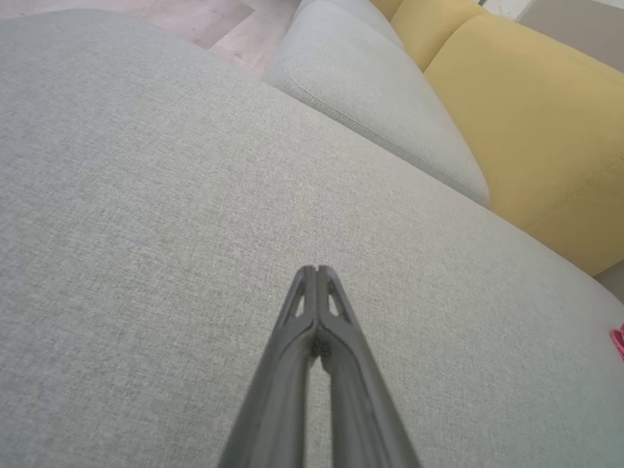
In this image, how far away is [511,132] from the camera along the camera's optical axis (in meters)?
0.818

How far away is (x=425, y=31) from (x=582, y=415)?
184.1cm

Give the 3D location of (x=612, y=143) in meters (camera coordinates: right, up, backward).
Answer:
(0.572, 0.172, -0.584)

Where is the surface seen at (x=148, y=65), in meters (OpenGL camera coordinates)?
(-0.153, 0.158, -0.301)

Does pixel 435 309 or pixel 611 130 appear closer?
pixel 435 309

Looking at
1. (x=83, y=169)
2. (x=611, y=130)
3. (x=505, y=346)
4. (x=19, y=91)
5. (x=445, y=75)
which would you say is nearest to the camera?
(x=83, y=169)

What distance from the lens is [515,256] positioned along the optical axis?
15.92 inches

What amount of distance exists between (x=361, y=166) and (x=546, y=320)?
26.1cm

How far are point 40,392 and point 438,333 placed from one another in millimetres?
239

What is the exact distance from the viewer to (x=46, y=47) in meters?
0.256

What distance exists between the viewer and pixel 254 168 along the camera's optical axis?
0.864 feet

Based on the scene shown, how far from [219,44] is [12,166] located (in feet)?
4.866

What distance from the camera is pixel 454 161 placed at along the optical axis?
2.264 ft

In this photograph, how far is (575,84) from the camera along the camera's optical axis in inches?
28.12

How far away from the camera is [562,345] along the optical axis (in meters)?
0.316

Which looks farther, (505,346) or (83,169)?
(505,346)

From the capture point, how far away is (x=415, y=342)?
22.3 centimetres

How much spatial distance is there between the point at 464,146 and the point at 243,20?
1580mm

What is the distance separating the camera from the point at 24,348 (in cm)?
12.5

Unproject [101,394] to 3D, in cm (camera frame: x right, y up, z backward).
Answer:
(-8.9, -6.8, -12.9)

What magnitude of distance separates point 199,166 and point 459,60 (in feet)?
4.400

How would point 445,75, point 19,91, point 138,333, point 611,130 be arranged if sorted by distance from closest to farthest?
point 138,333
point 19,91
point 611,130
point 445,75

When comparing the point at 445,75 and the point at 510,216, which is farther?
the point at 445,75
